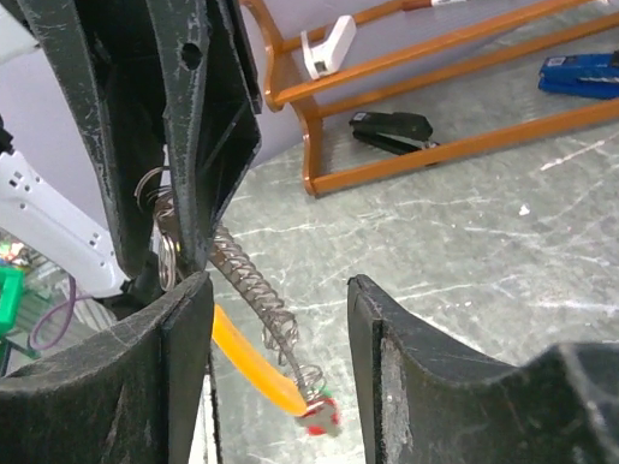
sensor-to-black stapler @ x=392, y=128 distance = 66.8 cm.
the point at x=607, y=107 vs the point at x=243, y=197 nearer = The point at x=607, y=107.
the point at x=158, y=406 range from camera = 9.1 cm.
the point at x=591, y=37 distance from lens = 67.1 cm.
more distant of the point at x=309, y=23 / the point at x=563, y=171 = The point at x=309, y=23.
